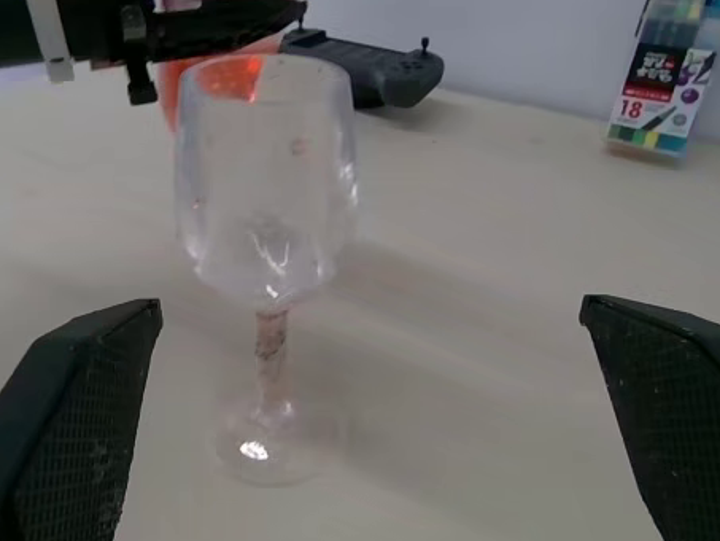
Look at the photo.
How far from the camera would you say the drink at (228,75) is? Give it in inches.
about 9 in
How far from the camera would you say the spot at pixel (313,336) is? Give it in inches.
about 14 in
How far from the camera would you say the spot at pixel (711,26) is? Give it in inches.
about 22 in
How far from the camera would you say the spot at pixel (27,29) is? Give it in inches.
about 10 in
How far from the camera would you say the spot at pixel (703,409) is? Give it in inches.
about 3 in
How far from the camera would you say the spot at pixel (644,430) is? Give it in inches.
about 4 in
